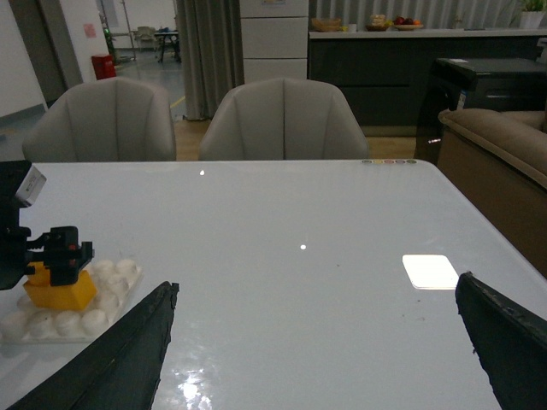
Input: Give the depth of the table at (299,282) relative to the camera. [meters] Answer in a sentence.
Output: The table at (299,282) is at a depth of 0.491 m.
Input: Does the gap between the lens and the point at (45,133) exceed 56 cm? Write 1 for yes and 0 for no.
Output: 1
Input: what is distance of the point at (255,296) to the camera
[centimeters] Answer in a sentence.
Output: The depth of the point at (255,296) is 46.7 cm.
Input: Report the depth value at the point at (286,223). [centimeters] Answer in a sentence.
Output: The point at (286,223) appears at a camera distance of 63.3 cm.
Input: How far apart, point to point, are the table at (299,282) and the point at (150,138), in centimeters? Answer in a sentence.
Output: The distance from the table at (299,282) to the point at (150,138) is 69.0 cm.
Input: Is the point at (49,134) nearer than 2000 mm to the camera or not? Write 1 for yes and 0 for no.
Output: 1
